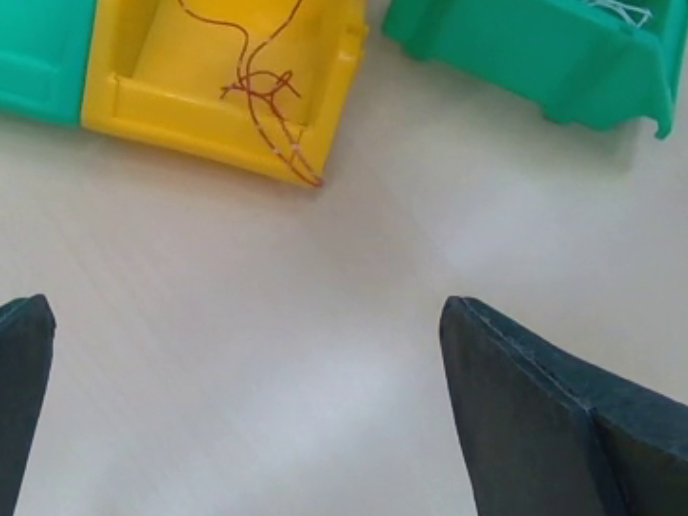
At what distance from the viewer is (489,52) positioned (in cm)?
42.6

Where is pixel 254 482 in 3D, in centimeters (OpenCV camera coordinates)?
(-4.0, 9.9, 33.0)

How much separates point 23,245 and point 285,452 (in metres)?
0.159

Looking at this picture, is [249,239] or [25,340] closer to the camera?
[25,340]

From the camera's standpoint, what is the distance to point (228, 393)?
0.342 metres

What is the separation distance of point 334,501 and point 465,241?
15.2cm

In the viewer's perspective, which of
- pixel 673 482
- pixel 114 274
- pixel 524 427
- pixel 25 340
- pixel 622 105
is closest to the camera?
pixel 673 482

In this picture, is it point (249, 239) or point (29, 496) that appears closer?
point (29, 496)

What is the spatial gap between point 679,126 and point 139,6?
12.95 inches

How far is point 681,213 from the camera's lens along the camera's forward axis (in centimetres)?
44.2

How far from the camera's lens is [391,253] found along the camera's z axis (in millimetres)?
390

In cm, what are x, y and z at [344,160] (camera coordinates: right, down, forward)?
(-0.1, -5.3, 40.6)

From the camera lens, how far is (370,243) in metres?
0.390

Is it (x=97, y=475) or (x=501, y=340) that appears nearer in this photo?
(x=501, y=340)

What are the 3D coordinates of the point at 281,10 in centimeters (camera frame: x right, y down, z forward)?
(-3.7, -14.7, 43.3)

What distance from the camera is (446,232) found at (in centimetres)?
40.3

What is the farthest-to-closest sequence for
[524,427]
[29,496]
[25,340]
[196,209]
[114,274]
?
[196,209] → [114,274] → [29,496] → [25,340] → [524,427]

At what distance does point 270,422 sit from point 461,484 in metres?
0.093

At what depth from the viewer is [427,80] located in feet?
1.446

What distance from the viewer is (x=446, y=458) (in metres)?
0.354

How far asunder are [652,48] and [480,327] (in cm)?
30.4

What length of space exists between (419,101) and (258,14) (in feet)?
0.352

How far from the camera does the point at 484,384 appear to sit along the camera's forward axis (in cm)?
12.7
